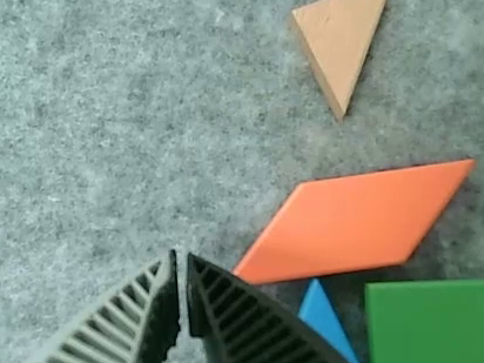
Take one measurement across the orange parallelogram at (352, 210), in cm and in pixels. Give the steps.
Actual size ≈ 2.6 cm
Endpoints: (348, 177), (361, 269)
Size in the image = √((361 − 348)² + (269 − 177)²) = 93 px
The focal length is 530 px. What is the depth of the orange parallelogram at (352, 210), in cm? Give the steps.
Distance from the camera = focal length × actual size ÷ size in the image = 530 × 2.6 ÷ 93 = 14.8 cm
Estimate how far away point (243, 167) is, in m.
0.154
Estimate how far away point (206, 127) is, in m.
0.157
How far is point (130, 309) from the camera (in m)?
0.105
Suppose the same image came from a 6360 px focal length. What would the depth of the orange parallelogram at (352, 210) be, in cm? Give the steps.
Distance from the camera = focal length × actual size ÷ size in the image = 6360 × 2.6 ÷ 93 = 177.8 cm
